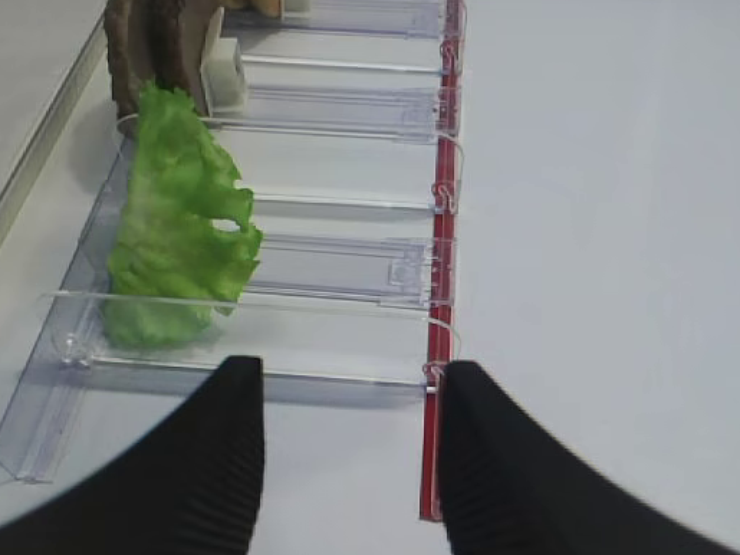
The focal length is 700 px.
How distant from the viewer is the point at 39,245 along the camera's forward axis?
0.365m

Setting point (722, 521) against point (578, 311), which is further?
point (578, 311)

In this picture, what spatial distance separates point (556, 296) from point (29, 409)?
24.9 centimetres

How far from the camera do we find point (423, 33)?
471mm

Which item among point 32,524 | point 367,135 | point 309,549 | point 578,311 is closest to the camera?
point 32,524

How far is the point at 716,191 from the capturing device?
38.7 centimetres

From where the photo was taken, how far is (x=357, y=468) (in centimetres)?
29.6

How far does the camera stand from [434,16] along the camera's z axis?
18.97 inches

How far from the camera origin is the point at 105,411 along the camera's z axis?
12.25 inches

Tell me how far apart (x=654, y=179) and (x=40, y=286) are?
13.00 inches

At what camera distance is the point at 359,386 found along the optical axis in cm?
31.8

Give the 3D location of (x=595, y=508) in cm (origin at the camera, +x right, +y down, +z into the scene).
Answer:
(2.3, 2.4, 7.5)

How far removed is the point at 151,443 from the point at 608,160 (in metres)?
0.364

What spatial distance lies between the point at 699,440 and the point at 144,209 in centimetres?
25.5

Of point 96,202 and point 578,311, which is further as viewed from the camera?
point 96,202

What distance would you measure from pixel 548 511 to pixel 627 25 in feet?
1.553

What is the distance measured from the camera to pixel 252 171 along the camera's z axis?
0.395 meters

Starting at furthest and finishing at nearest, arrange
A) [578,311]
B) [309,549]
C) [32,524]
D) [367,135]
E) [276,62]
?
[276,62] → [367,135] → [578,311] → [309,549] → [32,524]

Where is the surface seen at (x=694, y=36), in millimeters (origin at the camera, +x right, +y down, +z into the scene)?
(216, -160, 467)

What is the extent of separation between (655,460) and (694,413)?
0.101ft

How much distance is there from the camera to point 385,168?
15.62 inches

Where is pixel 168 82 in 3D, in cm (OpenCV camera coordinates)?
(-10.4, -10.1, 36.1)

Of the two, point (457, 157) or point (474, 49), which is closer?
point (457, 157)
